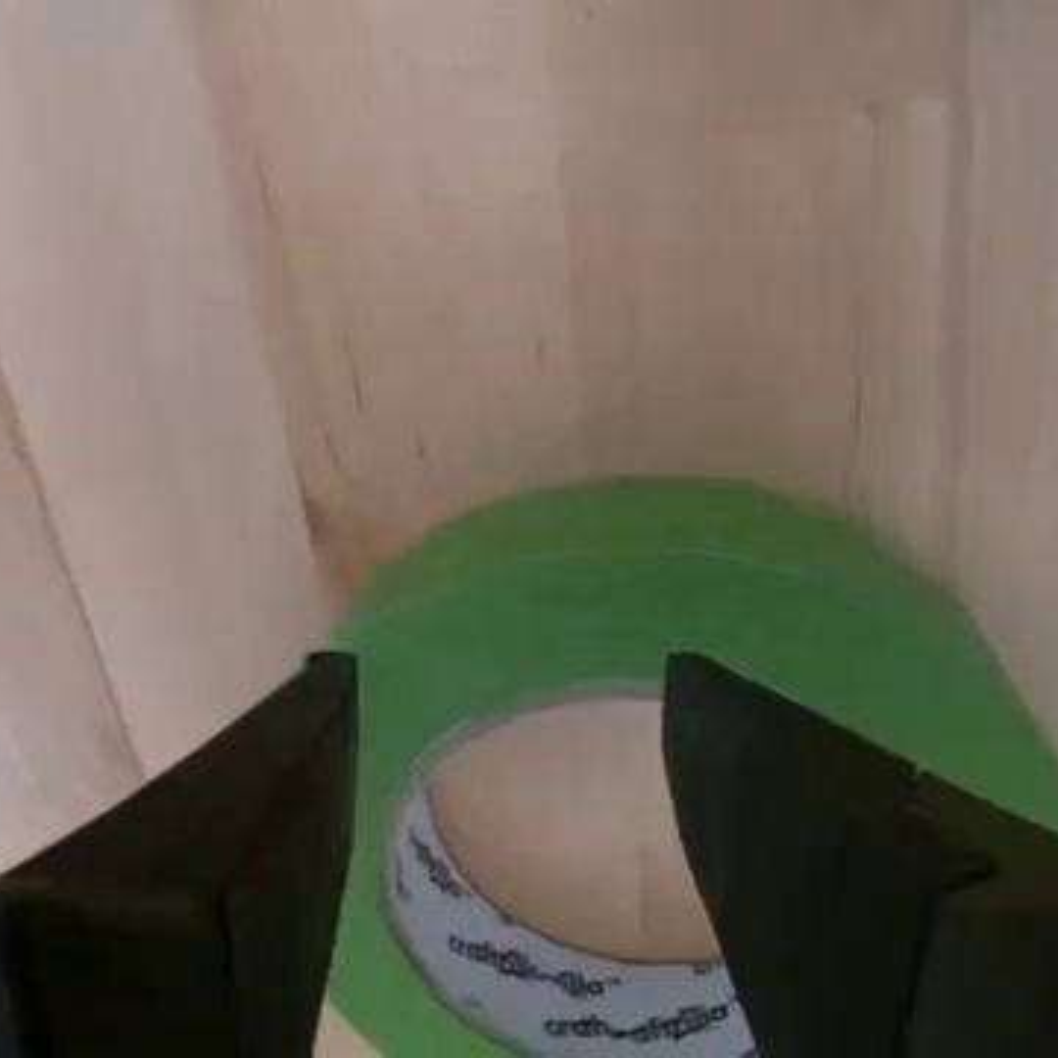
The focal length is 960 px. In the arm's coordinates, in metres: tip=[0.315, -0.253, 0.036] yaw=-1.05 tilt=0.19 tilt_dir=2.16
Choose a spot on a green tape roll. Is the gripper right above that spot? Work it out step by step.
Green tape roll: at (589, 577)
Where the gripper would land: (533, 635)
Gap right in the image ≈ 0.007 m
Gap up in the image ≈ 0.008 m
Image right, in the arm's axes = (cos(yaw), sin(yaw)) = (cos(-1.05), sin(-1.05)) = (0.498, -0.867)
Image up, in the arm's axes = (-sin(yaw), cos(yaw)) = (0.867, 0.498)
Move = gap right * image right + gap up * image up = 0.007 * (0.498, -0.867) + 0.008 * (0.867, 0.498) = (0.010, -0.002) m
Goal = tip + move = (0.315, -0.253) + (0.010, -0.002) = (0.325, -0.255) m
Distance to move = sqrt(0.010^2 + (-0.002)^2) = 0.010 m
Lined up (within 0.02 m)? 0.010 < 0.02, so yes
